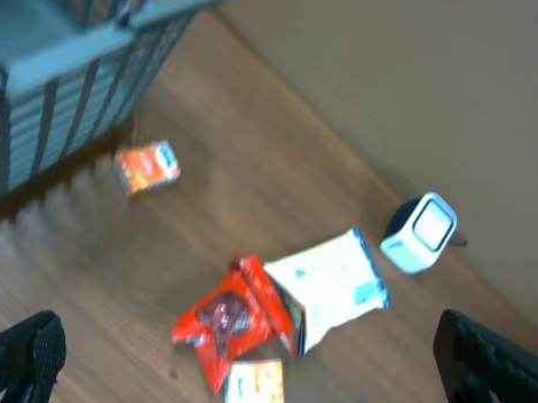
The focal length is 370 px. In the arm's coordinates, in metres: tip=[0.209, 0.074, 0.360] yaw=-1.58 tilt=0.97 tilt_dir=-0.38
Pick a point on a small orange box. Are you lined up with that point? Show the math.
Small orange box: pixel (147, 164)
Spot straight below the gripper: (84, 355)
Error right in the image ≈ 0.035 m
Error up in the image ≈ 0.232 m
Image right, in the arm's axes = (cos(yaw), sin(yaw)) = (cos(-1.58), sin(-1.58)) = (-0.009, -1.000)
Image up, in the arm's axes = (-sin(yaw), cos(yaw)) = (1.000, -0.009)
Move = error right * image right + error up * image up = 0.035 * (-0.009, -1.000) + 0.232 * (1.000, -0.009) = (0.232, -0.037) m
New position = tip + move = (0.209, 0.074) + (0.232, -0.037) = (0.441, 0.037) m
Distance to move = sqrt(0.232^2 + (-0.037)^2) = 0.235 m
Lined up (within 0.02 m)? 0.235 >= 0.02, so no
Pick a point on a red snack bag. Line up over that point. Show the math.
Red snack bag: pixel (238, 318)
Spot straight below the gripper: (84, 355)
Error right in the image ≈ 0.164 m
Error up in the image ≈ 0.044 m
Image right, in the arm's axes = (cos(yaw), sin(yaw)) = (cos(-1.58), sin(-1.58)) = (-0.009, -1.000)
Image up, in the arm's axes = (-sin(yaw), cos(yaw)) = (1.000, -0.009)
Move = error right * image right + error up * image up = 0.164 * (-0.009, -1.000) + 0.044 * (1.000, -0.009) = (0.043, -0.164) m
New position = tip + move = (0.209, 0.074) + (0.043, -0.164) = (0.252, -0.090) m
Distance to move = sqrt(0.043^2 + (-0.164)^2) = 0.170 m
Lined up before moving (within 0.02 m)? 0.170 >= 0.02, so no
